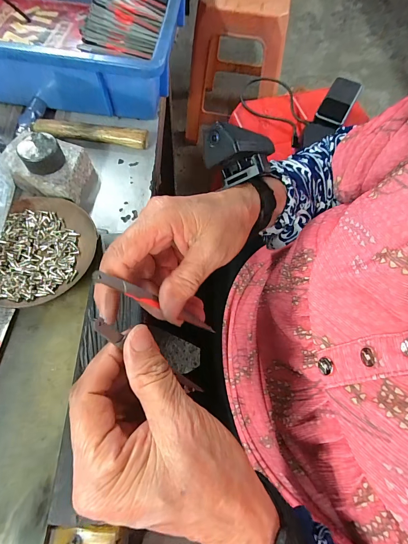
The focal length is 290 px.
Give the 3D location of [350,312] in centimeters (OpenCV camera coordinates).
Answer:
(10.6, 3.0, 21.2)

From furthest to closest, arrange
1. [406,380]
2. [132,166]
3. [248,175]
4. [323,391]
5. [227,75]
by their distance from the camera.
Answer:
[227,75], [132,166], [248,175], [323,391], [406,380]

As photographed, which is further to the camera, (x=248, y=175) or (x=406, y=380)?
(x=248, y=175)

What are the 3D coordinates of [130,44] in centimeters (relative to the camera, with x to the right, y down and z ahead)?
(-10.3, -31.9, 41.0)

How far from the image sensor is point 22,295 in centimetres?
25.2

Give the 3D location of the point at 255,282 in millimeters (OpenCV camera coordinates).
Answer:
(65, 14, 371)

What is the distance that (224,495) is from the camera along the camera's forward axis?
0.13 meters

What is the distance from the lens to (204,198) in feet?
0.66

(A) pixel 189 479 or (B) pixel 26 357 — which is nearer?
(A) pixel 189 479

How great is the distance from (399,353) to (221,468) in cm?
12.6

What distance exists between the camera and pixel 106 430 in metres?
0.14

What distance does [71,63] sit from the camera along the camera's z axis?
1.004ft

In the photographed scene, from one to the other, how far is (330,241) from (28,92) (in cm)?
38.6

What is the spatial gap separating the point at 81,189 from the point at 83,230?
0.06 metres

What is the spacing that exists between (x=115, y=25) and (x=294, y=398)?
20.36 inches

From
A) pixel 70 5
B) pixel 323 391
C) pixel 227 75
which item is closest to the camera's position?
pixel 323 391

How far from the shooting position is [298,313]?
0.25 m

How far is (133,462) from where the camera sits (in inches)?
5.15

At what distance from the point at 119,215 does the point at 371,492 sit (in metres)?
0.30

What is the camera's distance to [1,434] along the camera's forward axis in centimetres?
22.0

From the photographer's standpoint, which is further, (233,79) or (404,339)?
(233,79)

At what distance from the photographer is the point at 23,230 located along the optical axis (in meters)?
0.28

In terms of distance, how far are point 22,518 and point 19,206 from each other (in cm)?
25.8
